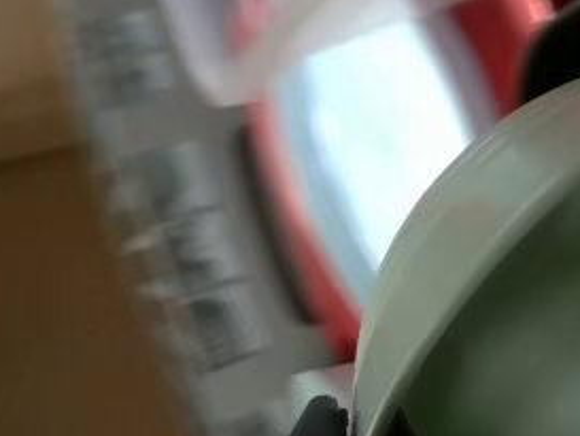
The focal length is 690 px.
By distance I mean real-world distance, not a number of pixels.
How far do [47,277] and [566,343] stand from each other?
3.128ft

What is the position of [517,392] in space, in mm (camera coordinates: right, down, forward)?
(43, 33, 128)

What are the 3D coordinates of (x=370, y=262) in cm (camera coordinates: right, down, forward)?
(4.3, 2.3, 35.7)

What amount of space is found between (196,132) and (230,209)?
5.6 cm

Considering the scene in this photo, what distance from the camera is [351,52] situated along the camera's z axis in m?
0.305

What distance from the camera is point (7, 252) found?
3.255 feet

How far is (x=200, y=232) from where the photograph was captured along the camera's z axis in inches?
18.60

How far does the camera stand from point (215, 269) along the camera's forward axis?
47.4cm

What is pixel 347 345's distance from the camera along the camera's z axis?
1.530ft

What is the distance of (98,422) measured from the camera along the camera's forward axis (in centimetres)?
99.4

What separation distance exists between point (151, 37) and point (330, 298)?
0.212m

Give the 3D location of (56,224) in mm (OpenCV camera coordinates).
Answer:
(-324, 7, 1003)

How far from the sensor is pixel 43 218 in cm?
100.1

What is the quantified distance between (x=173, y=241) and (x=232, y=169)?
0.062 meters

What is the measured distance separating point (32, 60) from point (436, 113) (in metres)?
0.695

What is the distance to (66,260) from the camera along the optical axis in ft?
3.284

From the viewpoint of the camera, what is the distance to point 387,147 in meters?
0.303
